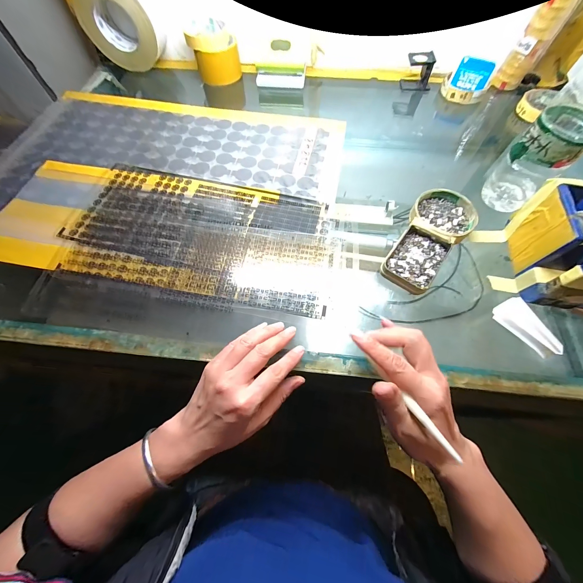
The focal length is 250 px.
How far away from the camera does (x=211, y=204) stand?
15.03 inches

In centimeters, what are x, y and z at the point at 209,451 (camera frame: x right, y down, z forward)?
(-7.7, 15.2, 24.1)

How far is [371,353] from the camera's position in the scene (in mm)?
217

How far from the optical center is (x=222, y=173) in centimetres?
41.3

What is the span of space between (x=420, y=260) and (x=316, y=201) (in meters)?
0.169

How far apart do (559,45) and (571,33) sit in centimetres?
1.8

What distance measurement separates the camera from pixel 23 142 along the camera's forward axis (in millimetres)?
452

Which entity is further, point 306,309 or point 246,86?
point 246,86

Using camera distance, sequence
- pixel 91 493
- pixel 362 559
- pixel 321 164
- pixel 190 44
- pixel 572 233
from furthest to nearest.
1. pixel 190 44
2. pixel 321 164
3. pixel 572 233
4. pixel 91 493
5. pixel 362 559

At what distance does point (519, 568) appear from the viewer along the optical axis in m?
0.209

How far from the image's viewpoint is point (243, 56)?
53.2cm

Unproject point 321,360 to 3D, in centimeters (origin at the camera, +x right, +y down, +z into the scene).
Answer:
(3.4, 7.8, 28.9)

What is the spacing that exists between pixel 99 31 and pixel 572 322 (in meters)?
1.061

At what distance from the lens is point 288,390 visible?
0.266 metres

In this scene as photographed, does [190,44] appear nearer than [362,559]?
No

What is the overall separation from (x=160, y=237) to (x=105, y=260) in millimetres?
75

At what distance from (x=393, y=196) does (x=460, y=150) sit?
9.51 inches

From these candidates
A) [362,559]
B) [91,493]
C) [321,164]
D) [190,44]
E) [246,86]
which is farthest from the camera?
[246,86]

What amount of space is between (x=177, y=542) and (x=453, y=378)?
0.948 ft

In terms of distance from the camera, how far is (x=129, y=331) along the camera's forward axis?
305 mm

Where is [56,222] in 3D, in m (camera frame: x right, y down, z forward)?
(-0.337, -0.098, 0.365)

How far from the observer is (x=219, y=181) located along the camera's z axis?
40.5 cm

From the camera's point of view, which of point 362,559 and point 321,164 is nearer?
point 362,559
